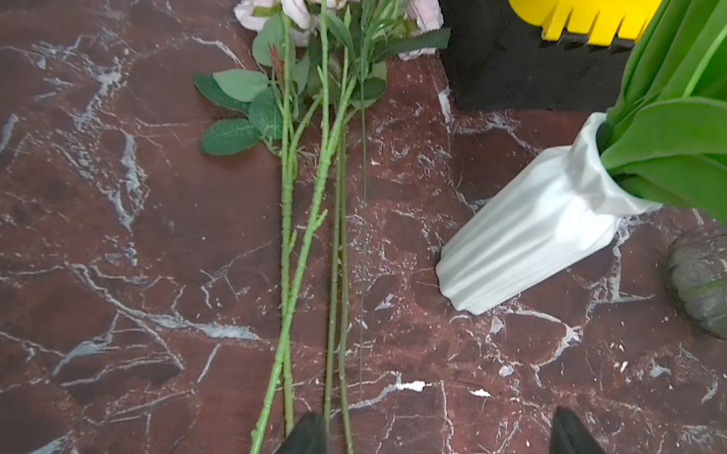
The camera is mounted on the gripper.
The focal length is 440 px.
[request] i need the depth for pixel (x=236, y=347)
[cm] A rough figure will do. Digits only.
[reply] 30
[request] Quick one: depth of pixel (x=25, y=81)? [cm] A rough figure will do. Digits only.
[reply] 33
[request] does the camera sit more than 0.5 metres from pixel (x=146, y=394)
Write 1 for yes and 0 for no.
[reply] 0
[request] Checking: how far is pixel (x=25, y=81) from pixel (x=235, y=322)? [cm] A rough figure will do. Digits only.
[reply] 21
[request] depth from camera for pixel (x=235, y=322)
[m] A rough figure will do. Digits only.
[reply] 0.31
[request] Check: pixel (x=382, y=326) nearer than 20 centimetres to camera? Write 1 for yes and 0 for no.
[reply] 0
